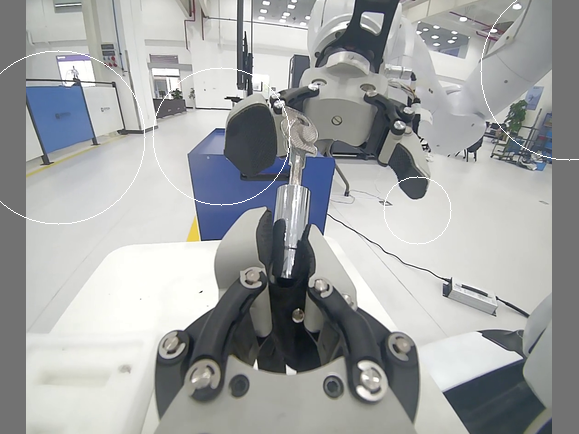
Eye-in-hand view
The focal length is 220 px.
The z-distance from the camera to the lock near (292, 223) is 0.12 m.
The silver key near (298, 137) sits 0.15 m from the camera.
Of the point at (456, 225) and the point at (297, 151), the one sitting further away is the point at (456, 225).
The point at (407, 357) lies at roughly 0.06 m from the camera.
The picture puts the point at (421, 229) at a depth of 2.09 m.
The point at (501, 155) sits 5.17 m from the camera.
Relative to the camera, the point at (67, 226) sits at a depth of 1.68 m.
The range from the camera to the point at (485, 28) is 5.24 m.
